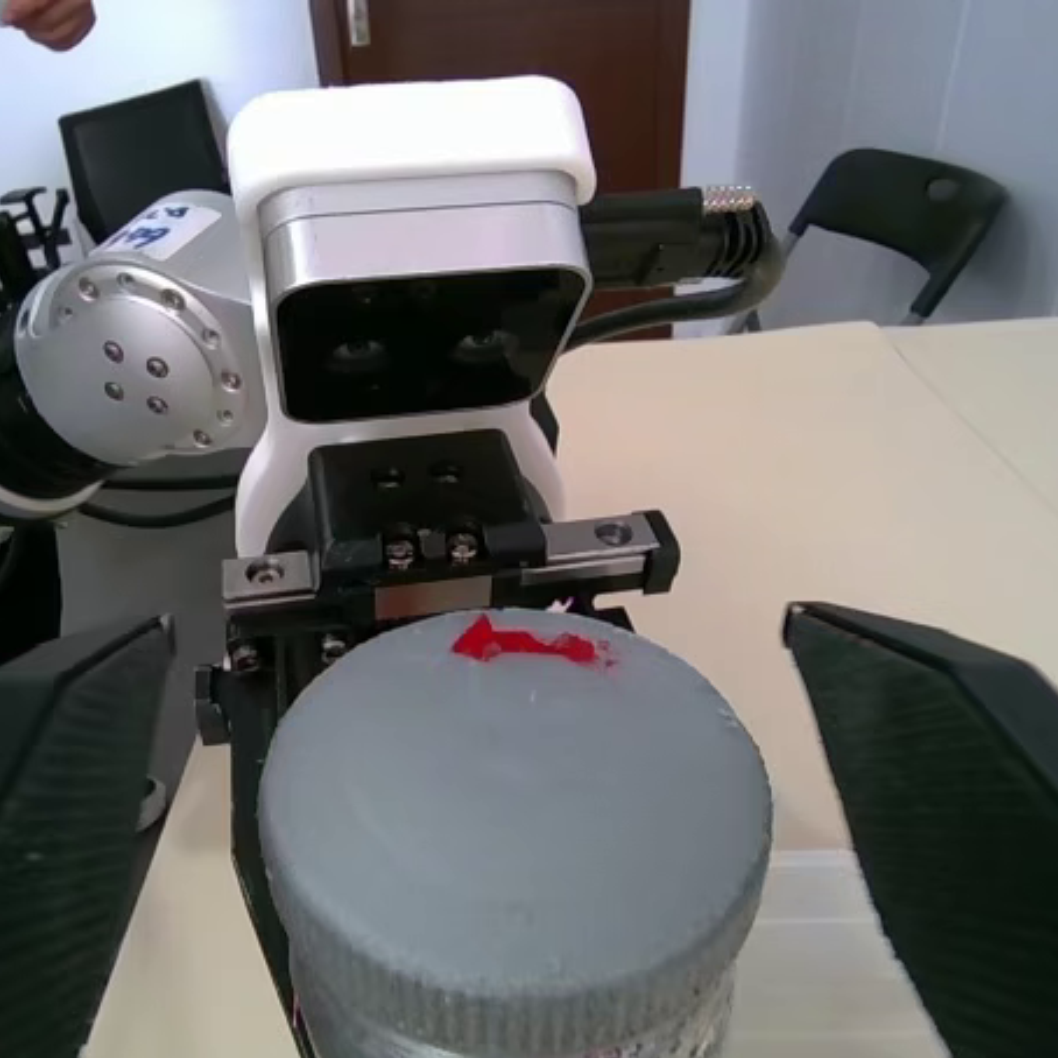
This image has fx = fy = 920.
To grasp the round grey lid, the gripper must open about five centimetres.
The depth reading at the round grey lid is eight centimetres.
